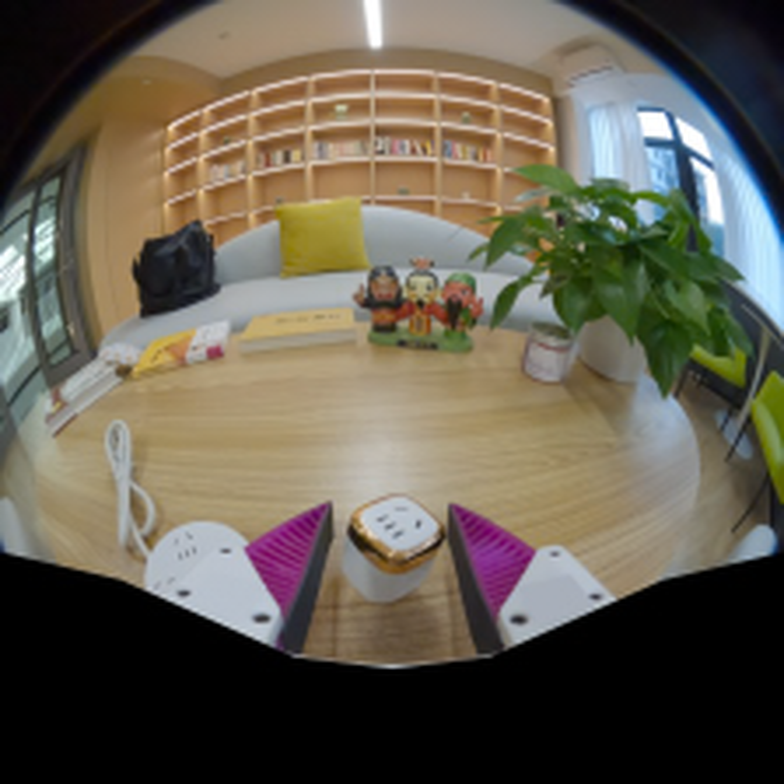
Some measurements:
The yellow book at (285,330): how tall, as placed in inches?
1.1 inches
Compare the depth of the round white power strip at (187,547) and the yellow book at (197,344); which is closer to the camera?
the round white power strip
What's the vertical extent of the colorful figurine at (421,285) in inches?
5.0 inches
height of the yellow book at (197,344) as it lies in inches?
0.9 inches
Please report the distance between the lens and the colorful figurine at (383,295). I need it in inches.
18.2 inches
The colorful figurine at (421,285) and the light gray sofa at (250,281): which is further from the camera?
the light gray sofa
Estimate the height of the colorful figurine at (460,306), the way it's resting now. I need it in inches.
4.4 inches
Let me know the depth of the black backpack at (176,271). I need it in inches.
34.1 inches
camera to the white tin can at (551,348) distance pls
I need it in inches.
14.8 inches
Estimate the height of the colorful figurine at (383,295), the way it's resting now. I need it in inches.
4.6 inches
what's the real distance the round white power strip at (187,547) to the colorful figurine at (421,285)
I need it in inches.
17.6 inches
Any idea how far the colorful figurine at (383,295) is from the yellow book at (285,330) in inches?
7.0 inches
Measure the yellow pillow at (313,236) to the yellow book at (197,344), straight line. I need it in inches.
36.3 inches
